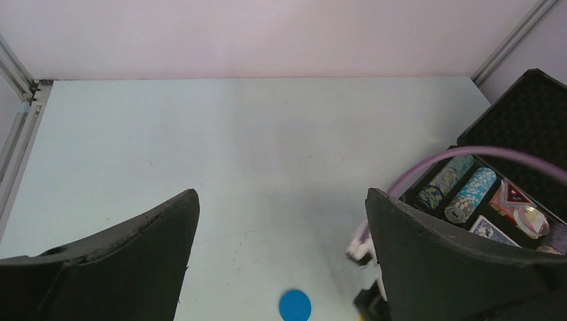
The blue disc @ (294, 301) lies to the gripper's right.
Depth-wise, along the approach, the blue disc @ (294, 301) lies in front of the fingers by 3.5 cm.
